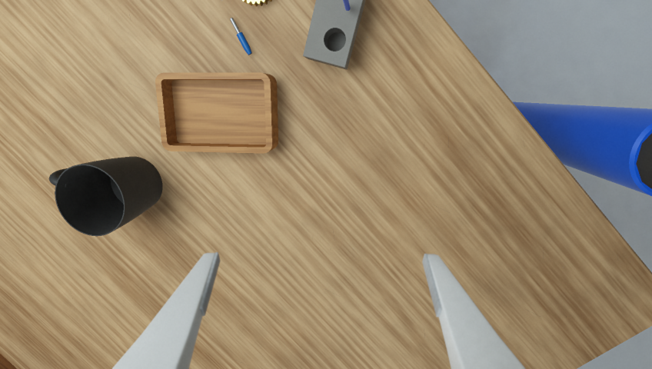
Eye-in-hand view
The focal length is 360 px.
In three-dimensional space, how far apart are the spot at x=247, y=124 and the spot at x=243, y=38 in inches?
3.6 inches
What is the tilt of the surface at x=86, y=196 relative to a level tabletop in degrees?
86 degrees
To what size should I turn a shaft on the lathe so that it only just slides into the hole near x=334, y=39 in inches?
0.9 inches
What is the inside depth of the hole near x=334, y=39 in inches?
1.1 inches
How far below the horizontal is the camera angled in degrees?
75 degrees
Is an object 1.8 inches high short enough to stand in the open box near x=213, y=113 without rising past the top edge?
nope
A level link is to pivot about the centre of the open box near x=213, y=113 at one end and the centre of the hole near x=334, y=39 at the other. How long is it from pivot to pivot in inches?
6.0 inches
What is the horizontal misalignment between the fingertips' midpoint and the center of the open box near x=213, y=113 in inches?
6.2 inches
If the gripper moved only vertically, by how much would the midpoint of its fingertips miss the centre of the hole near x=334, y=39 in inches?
4.4 inches
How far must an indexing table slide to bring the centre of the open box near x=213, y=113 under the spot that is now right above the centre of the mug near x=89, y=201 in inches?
5.9 inches
